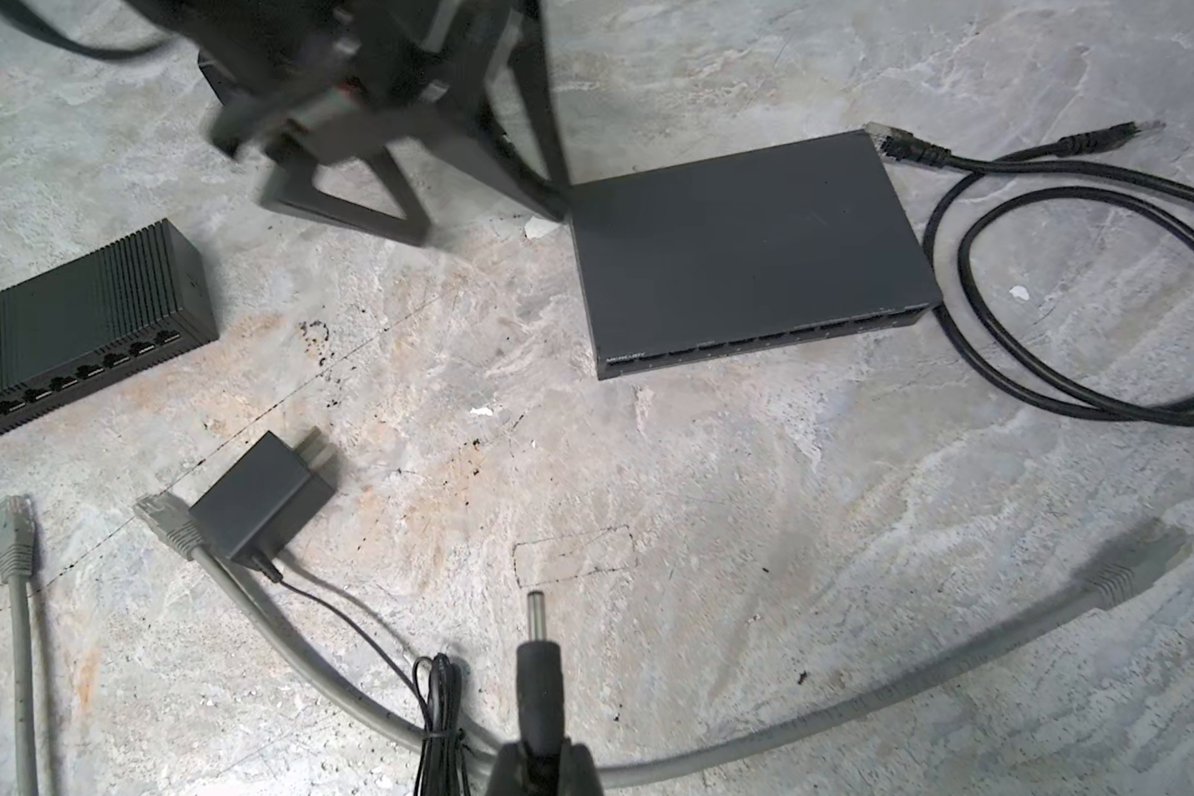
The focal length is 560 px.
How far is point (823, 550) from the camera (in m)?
0.25
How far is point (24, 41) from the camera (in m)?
0.45
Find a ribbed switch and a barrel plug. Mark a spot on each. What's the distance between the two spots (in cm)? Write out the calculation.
Ribbed switch: at (65, 321), depth ~ 30.4 cm
Barrel plug: at (538, 679), depth ~ 9.1 cm
Offset in the image plane ~ 27.5 cm
Depth offset = 30.4 - 9.1 = 21.3 cm
Straight-line distance = sqrt(offset in the image plane**2 + depth offset**2) = sqrt(27.5**2 + 21.3**2) = 34.8 cm
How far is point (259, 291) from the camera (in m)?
0.33
